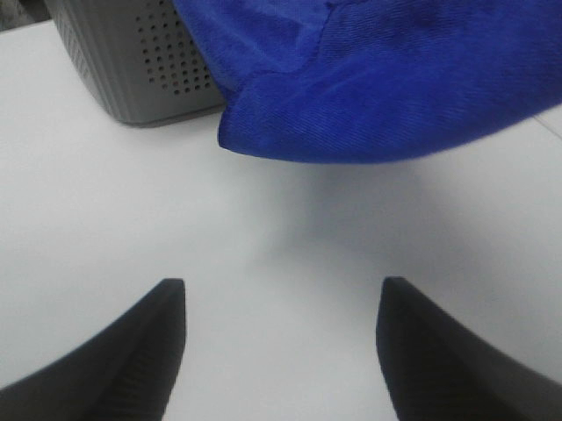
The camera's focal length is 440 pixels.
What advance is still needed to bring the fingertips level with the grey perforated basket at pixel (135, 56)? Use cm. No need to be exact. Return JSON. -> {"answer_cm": 29}
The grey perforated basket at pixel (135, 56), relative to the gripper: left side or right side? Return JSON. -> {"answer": "left"}
